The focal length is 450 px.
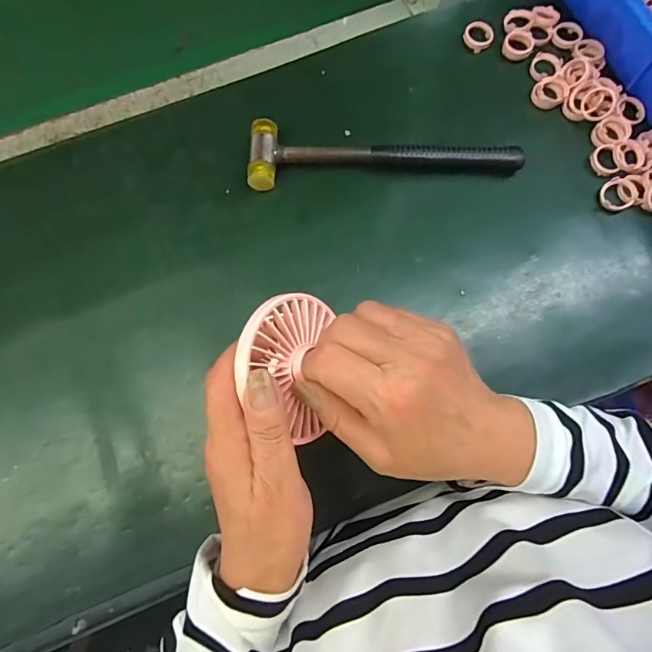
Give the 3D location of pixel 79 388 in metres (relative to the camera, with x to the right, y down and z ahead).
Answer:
(-0.199, 0.050, 0.360)

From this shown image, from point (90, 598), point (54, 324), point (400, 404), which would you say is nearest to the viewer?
point (400, 404)

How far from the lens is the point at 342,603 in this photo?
9.80 inches

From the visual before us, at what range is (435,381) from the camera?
0.729 ft

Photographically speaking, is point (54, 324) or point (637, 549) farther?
point (54, 324)

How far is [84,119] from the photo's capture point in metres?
0.43

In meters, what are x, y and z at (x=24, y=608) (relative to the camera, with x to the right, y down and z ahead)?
(-0.221, 0.207, 0.326)

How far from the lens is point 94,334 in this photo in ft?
1.23

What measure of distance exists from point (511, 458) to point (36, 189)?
0.44 meters

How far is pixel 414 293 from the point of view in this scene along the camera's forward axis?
0.38 m

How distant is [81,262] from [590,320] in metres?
0.44

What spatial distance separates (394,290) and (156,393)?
0.22 meters

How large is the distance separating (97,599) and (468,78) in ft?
1.78

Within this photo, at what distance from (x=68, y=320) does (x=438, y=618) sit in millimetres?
351

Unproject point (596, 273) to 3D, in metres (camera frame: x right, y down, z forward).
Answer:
(0.231, -0.045, 0.380)

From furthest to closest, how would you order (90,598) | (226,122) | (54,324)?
(226,122), (54,324), (90,598)

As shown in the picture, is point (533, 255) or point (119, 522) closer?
point (119, 522)

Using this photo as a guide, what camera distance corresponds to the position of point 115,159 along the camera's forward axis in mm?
414

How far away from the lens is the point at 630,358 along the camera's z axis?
366mm

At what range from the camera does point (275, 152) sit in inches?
15.49

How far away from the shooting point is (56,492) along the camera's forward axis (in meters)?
0.34

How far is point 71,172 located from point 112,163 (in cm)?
3.7
